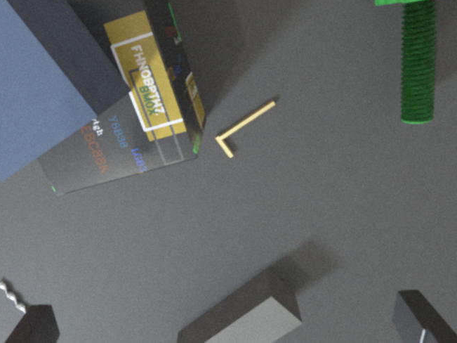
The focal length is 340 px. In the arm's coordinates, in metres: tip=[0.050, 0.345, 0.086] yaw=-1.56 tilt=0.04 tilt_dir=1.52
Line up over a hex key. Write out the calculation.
Hex key: at (240, 125)
Going straight down, the gripper lands at: (226, 162)
Error right in the image ≈ 0.009 m
Error up in the image ≈ 0.025 m
Image right, in the arm's axes = (cos(yaw), sin(yaw)) = (cos(-1.56), sin(-1.56)) = (0.011, -1.000)
Image up, in the arm's axes = (-sin(yaw), cos(yaw)) = (1.000, 0.011)
Move = error right · image right + error up · image up = 0.009 · (0.011, -1.000) + 0.025 · (1.000, 0.011) = (0.025, -0.009) m
Target = tip + move = (0.050, 0.345) + (0.025, -0.009) = (0.075, 0.336) m
Length of the move = √(0.025² + (-0.009)²) = 0.027 m
Already lined up (within 0.02 m)? 0.027 ≥ 0.02, so no
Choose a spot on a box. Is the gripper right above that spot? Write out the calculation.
Box: at (135, 51)
Going straight down, the gripper lands at: (226, 162)
Error right in the image ≈ -0.032 m
Error up in the image ≈ 0.075 m
Image right, in the arm's axes = (cos(yaw), sin(yaw)) = (cos(-1.56), sin(-1.56)) = (0.011, -1.000)
Image up, in the arm's axes = (-sin(yaw), cos(yaw)) = (1.000, 0.011)
Move = error right · image right + error up · image up = -0.032 · (0.011, -1.000) + 0.075 · (1.000, 0.011) = (0.075, 0.033) m
Target = tip + move = (0.050, 0.345) + (0.075, 0.033) = (0.125, 0.378) m
Length of the move = √(0.075² + 0.033²) = 0.082 m
Lined up (within 0.02 m)? 0.082 ≥ 0.02, so no
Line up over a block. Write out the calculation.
Block: at (30, 79)
Going straight down, the gripper lands at: (226, 162)
Error right in the image ≈ -0.054 m
Error up in the image ≈ 0.072 m
Image right, in the arm's axes = (cos(yaw), sin(yaw)) = (cos(-1.56), sin(-1.56)) = (0.011, -1.000)
Image up, in the arm's axes = (-sin(yaw), cos(yaw)) = (1.000, 0.011)
Move = error right · image right + error up · image up = -0.054 · (0.011, -1.000) + 0.072 · (1.000, 0.011) = (0.071, 0.055) m
Target = tip + move = (0.050, 0.345) + (0.071, 0.055) = (0.121, 0.400) m
Length of the move = √(0.071² + 0.055²) = 0.090 m
Already lined up (within 0.02 m)? 0.090 ≥ 0.02, so no
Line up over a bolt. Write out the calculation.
Bolt: at (418, 27)
Going straight down, the gripper lands at: (226, 162)
Error right in the image ≈ 0.094 m
Error up in the image ≈ 0.078 m
Image right, in the arm's axes = (cos(yaw), sin(yaw)) = (cos(-1.56), sin(-1.56)) = (0.011, -1.000)
Image up, in the arm's axes = (-sin(yaw), cos(yaw)) = (1.000, 0.011)
Move = error right · image right + error up · image up = 0.094 · (0.011, -1.000) + 0.078 · (1.000, 0.011) = (0.079, -0.093) m
Target = tip + move = (0.050, 0.345) + (0.079, -0.093) = (0.129, 0.252) m
Length of the move = √(0.079² + (-0.093)²) = 0.122 m
Already lined up (within 0.02 m)? 0.122 ≥ 0.02, so no
